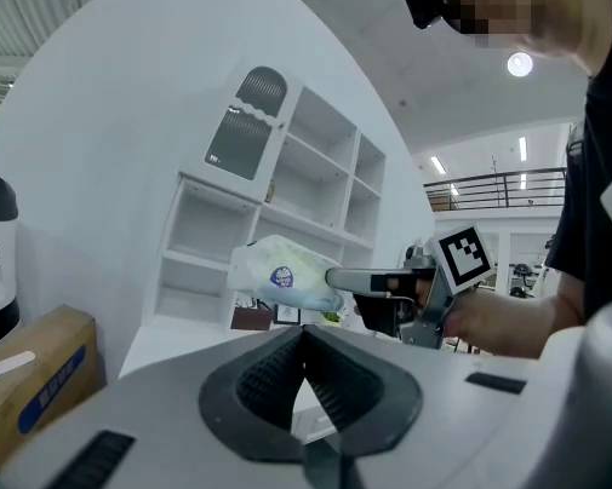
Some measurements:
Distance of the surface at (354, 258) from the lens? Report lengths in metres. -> around 1.120m
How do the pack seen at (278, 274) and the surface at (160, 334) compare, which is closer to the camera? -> the pack seen at (278, 274)
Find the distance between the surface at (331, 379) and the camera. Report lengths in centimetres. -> around 8.3cm
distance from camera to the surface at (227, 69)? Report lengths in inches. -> around 27.0in
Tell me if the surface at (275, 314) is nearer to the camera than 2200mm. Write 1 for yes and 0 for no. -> 1
